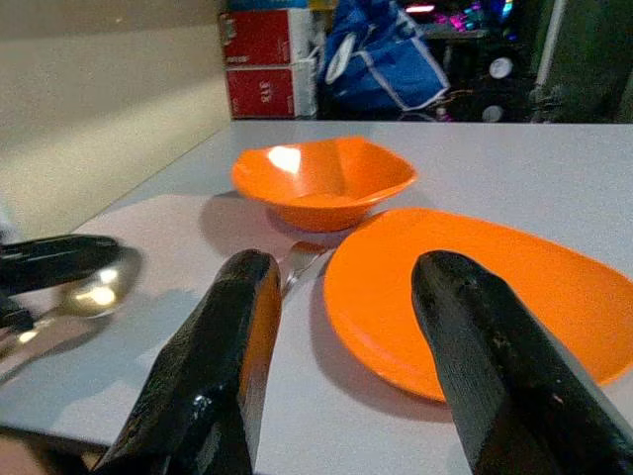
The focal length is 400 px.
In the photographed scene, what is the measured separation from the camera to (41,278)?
9.49 inches

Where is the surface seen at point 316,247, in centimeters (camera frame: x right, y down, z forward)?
(-0.2, 1.3, 36.0)

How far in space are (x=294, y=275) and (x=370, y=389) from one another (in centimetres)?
12.0

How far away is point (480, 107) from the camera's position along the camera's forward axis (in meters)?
1.00

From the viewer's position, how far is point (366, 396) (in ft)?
0.74

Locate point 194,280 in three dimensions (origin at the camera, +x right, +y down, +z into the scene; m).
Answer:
(-0.105, 0.040, 0.338)

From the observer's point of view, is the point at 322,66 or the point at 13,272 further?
the point at 322,66

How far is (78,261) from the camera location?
258mm

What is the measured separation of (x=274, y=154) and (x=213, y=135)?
1.111ft

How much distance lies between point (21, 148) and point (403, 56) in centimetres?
71.3

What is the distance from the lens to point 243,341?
65mm

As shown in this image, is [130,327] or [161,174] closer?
[130,327]

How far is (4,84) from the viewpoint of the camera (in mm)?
401

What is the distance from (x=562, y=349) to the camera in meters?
0.06

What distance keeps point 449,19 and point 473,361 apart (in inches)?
51.62

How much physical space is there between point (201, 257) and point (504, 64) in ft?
2.98

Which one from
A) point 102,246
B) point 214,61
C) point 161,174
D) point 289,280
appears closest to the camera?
point 102,246

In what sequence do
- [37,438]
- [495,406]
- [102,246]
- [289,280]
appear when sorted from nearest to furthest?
[495,406] < [37,438] < [102,246] < [289,280]

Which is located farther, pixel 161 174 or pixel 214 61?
pixel 214 61

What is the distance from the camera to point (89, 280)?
0.864ft

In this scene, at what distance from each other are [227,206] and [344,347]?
0.26 m

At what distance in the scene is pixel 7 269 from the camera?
227 millimetres

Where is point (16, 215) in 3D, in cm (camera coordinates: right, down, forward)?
(-31.8, -1.9, 41.9)
